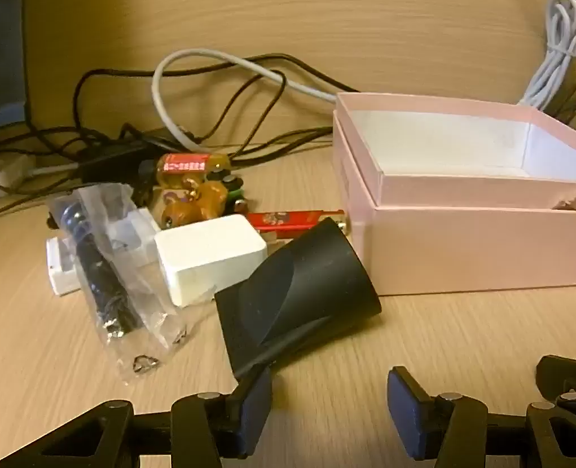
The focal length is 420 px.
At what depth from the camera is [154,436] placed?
0.09 meters

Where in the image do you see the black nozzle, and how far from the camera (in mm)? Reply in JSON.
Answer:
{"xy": [295, 294], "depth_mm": 170}

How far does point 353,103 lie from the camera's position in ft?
1.15

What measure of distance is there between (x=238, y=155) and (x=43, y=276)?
21.9 cm

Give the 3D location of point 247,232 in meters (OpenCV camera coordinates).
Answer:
(-0.022, -0.001, 0.234)

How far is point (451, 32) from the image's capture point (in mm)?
377

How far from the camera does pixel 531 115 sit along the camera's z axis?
13.56 inches

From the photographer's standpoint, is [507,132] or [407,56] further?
[407,56]

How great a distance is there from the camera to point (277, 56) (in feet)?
1.28

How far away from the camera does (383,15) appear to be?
0.37 metres

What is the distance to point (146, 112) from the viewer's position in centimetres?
41.7

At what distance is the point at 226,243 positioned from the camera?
22.5 centimetres

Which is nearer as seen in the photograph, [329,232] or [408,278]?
[329,232]

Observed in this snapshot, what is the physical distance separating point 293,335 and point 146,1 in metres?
0.36

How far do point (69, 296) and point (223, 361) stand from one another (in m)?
0.11

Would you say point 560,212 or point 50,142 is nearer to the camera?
point 560,212

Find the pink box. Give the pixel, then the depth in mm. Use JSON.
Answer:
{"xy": [506, 243], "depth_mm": 198}

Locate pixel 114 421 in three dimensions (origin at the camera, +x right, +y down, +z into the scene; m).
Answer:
(-0.038, 0.039, 0.079)

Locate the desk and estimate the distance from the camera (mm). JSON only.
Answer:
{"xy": [439, 339], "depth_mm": 186}

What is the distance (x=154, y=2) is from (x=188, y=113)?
124mm
